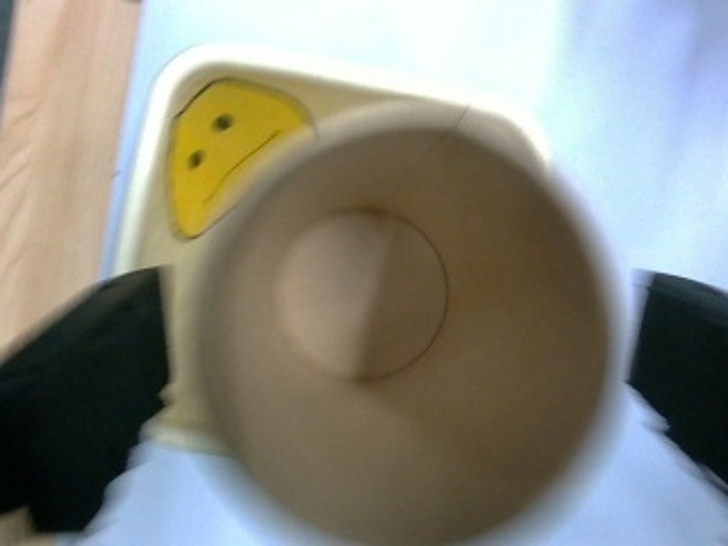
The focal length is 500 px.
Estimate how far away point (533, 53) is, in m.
0.335
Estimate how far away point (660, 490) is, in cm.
34.4
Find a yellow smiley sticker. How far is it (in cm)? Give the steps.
Position in the image: (240, 117)
Endpoints: (169, 195), (273, 91)
Apparent span = √((273 − 169)² + (195 − 91)²) = 147 px
Real span ≈ 6.5 cm
Depth = focal length × real span ÷ apparent span = 500 × 6.5 ÷ 147 = 22.1 cm
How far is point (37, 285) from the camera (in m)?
0.355
